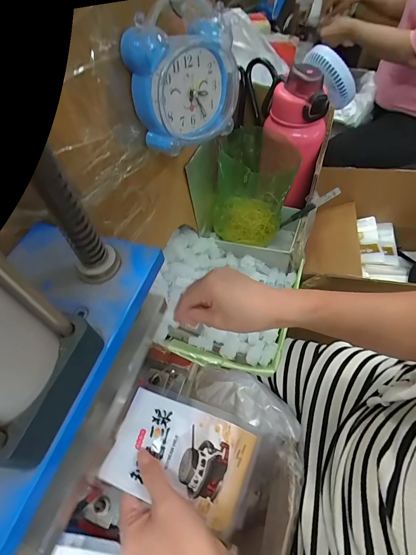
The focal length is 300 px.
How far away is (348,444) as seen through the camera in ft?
1.239

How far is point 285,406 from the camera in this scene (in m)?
0.482

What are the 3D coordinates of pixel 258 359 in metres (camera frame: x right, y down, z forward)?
(0.065, 0.106, 0.388)

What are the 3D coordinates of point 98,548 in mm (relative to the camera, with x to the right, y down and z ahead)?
(-107, 266, 294)

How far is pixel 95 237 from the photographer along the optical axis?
0.676ft

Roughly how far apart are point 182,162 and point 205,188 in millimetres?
89

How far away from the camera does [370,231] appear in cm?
106.4

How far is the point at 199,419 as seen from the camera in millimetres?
323

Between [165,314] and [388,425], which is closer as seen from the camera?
[388,425]

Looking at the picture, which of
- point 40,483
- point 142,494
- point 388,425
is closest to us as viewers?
point 40,483

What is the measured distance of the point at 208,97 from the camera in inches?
11.28

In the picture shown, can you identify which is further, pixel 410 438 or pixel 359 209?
pixel 359 209

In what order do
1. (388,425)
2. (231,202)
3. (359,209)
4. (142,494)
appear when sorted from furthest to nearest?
(359,209) → (231,202) → (388,425) → (142,494)

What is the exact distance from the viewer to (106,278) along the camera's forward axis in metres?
0.223

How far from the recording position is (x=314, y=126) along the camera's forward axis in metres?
0.428

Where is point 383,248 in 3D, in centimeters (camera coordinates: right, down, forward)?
(61.1, -10.0, 104.4)

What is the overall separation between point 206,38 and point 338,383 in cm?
47.4

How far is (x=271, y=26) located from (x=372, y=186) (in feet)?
2.126

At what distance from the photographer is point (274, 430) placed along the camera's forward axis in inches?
18.20

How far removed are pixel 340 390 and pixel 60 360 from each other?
1.442 feet

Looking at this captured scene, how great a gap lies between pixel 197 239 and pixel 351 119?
0.907 m

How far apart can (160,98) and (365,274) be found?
959 millimetres

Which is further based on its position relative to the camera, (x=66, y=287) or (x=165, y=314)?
(x=165, y=314)
